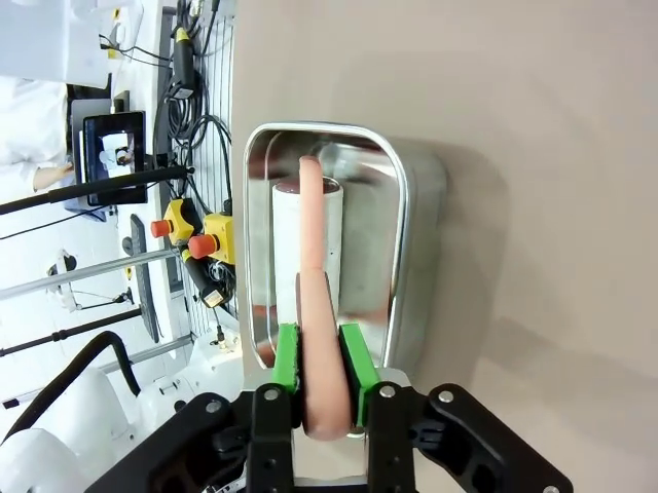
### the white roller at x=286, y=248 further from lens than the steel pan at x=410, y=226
yes

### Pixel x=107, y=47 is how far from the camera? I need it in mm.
approx. 768 millimeters

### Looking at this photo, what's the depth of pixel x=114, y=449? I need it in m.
approx. 0.500 meters

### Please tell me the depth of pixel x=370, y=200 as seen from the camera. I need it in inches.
approx. 9.4 inches

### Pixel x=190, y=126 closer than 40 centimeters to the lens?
no

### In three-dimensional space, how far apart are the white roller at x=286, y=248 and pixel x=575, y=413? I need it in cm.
approx. 19.8 centimeters

